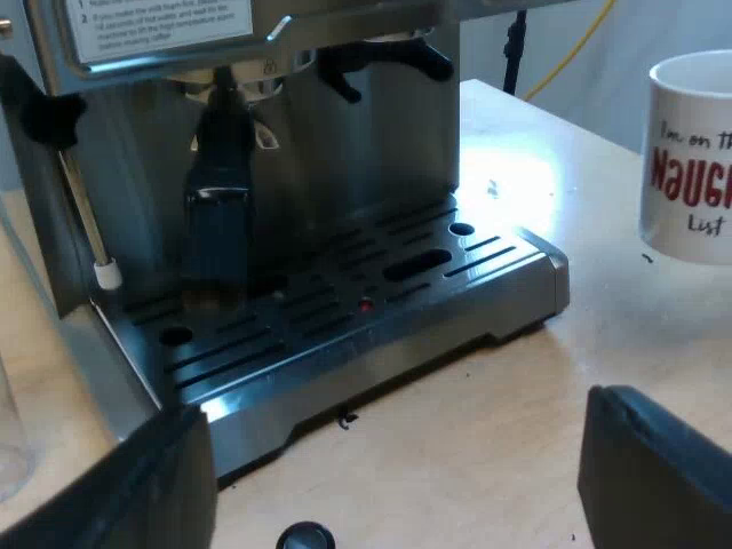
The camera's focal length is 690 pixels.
depth from camera for the spot at (496,142) -> 76.1 centimetres
Is the espresso machine at (366,149) more than 20 centimetres from where the picture was taken? Answer yes or no. -> yes
Need depth of the thin steam wand at (93,230) from the camera. -> 37.7 centimetres
Is the spot at (390,510) at a shallower depth than the spot at (601,307)? Answer yes or no. -> yes
Can you tell me whether the spot at (52,398) or the spot at (622,28) is closer to the camera? -> the spot at (52,398)
